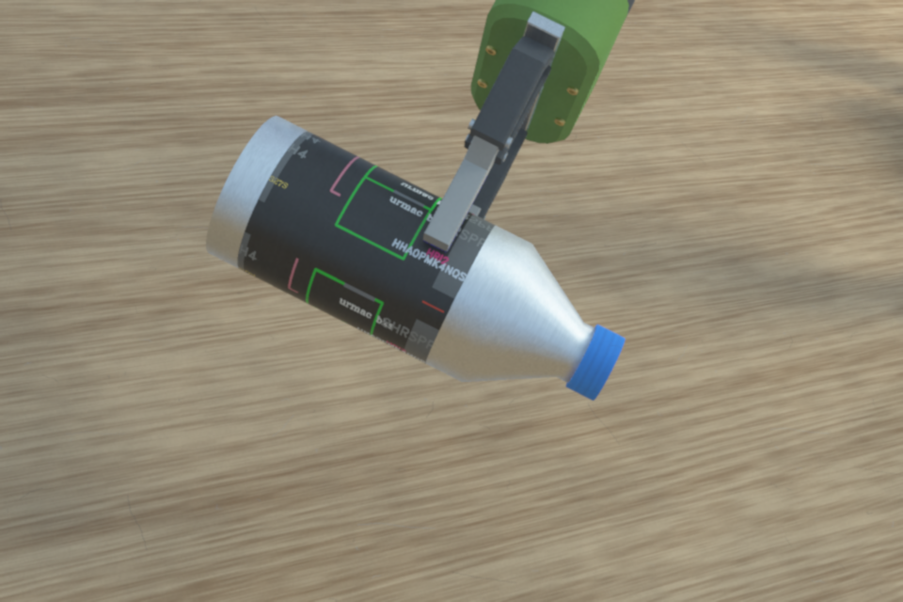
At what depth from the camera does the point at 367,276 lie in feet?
1.72

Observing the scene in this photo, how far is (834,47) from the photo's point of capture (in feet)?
4.16

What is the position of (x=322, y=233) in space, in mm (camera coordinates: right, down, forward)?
(-52, -27, 522)

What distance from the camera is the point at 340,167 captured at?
1.748 ft

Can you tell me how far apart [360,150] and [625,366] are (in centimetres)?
26.5

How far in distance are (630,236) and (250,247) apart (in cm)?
40.7

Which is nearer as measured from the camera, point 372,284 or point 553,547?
point 372,284

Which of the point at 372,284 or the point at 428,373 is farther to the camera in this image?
the point at 428,373

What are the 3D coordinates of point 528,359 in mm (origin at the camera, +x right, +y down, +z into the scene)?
(32, 24, 533)

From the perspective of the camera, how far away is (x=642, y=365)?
76.1 centimetres

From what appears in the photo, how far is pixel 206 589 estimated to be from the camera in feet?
1.83

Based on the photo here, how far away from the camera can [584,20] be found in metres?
0.53

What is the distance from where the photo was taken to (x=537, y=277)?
53.2 centimetres

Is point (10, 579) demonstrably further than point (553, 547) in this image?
No

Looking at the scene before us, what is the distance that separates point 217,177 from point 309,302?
0.32m

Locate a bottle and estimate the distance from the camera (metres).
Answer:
(394,277), 0.521 metres

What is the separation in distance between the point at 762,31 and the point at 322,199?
85.0cm

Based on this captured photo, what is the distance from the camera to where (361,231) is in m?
0.52
